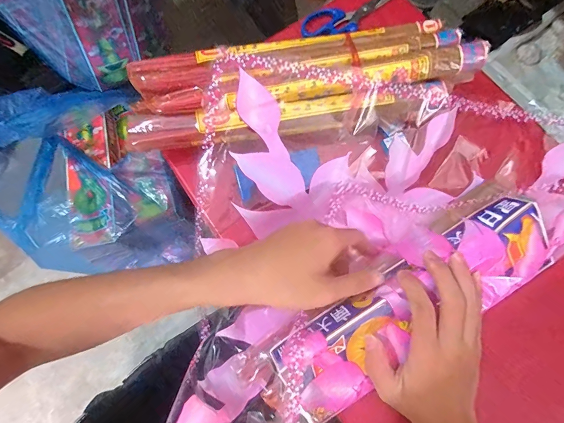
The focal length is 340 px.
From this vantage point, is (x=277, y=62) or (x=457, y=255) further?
(x=277, y=62)

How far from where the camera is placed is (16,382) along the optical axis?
2.728 ft

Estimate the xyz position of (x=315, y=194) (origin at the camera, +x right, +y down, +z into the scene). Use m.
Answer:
(0.041, -0.020, 0.404)

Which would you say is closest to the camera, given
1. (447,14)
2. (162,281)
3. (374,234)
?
(162,281)

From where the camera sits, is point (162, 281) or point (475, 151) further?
point (475, 151)

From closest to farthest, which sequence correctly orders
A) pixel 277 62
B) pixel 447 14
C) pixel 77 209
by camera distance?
pixel 277 62, pixel 77 209, pixel 447 14

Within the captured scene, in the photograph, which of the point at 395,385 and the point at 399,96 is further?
the point at 399,96

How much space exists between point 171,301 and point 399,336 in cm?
22.4

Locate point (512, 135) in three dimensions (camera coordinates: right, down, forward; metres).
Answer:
(0.301, -0.100, 0.440)

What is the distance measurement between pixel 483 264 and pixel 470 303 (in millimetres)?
50

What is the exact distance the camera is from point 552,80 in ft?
2.77

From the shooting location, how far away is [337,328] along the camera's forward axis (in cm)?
31.8

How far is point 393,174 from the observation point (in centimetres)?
42.0

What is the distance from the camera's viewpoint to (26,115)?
0.56 metres

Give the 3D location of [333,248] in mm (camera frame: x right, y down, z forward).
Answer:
(47, 34, 309)

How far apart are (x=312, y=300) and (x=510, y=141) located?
354 millimetres

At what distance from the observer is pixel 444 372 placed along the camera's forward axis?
309 millimetres

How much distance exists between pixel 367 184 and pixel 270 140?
0.13 meters

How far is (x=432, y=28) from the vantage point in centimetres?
41.0

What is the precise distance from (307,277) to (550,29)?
3.461 ft

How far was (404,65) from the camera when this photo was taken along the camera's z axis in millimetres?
376

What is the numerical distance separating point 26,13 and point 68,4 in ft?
0.31

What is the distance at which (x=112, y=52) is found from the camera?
609 mm
